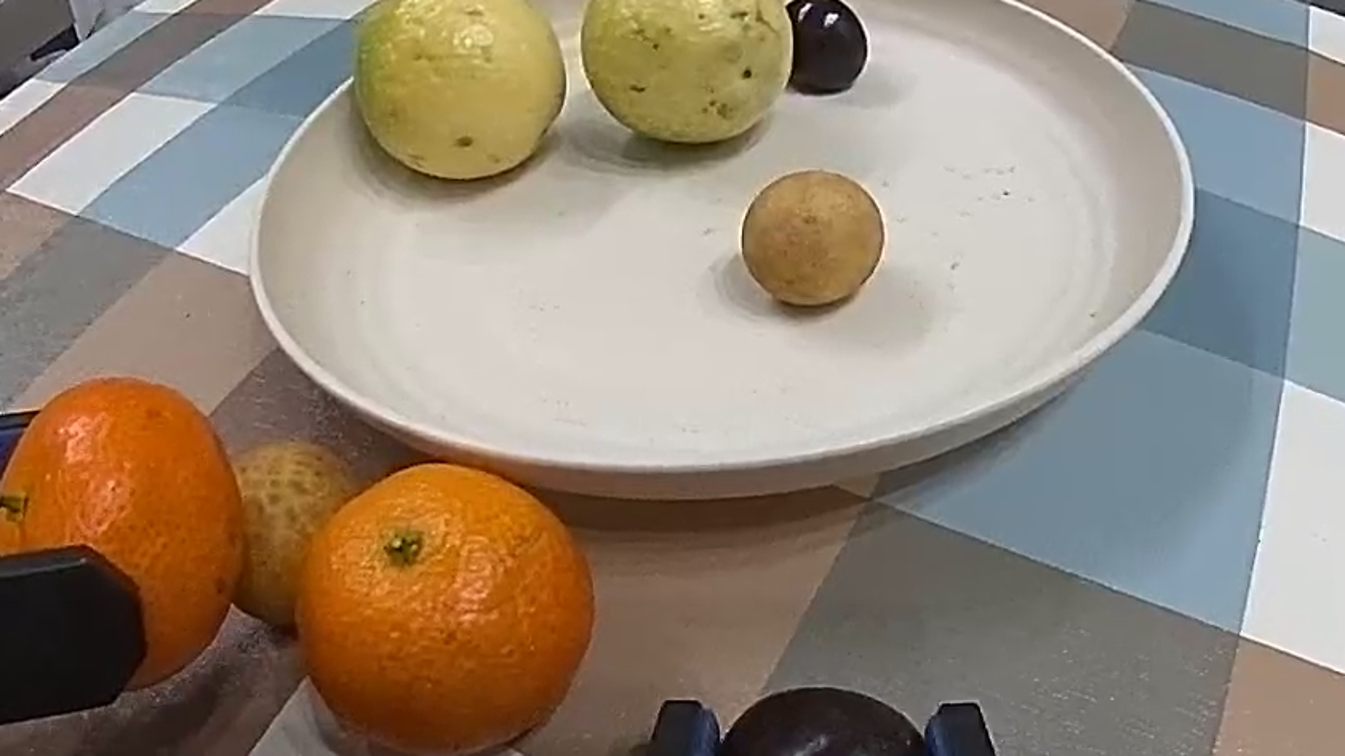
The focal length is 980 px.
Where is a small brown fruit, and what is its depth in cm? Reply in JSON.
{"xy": [811, 229], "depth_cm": 18.4}
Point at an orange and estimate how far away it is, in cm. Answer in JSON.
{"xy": [117, 467], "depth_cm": 9.9}
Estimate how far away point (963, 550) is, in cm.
16.6
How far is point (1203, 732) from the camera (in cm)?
14.4
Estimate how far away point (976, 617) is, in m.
0.16
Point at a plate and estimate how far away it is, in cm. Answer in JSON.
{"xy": [562, 323], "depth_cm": 19.7}
